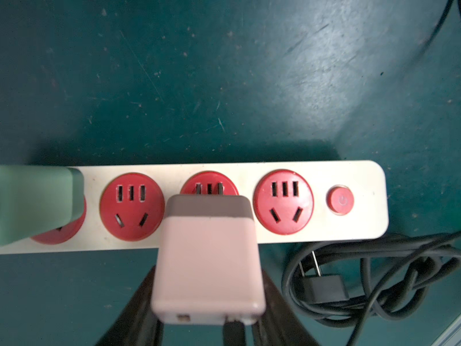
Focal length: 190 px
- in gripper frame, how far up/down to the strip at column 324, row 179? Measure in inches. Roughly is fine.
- The TCP, moving up or down in the gripper's frame to center on the strip at column 324, row 179, needs to go 1 in up.
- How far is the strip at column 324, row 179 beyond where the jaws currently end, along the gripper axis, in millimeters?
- Ignoring sideways offset, the strip at column 324, row 179 is ahead of the fingertips along the tool axis by 51 mm.
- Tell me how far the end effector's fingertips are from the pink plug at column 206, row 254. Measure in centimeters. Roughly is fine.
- Measured from the fingertips, the pink plug at column 206, row 254 is 3 cm away.
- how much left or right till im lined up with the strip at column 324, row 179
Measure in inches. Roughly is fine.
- The side-to-side move that centers the gripper on the strip at column 324, row 179 is 3 in right.
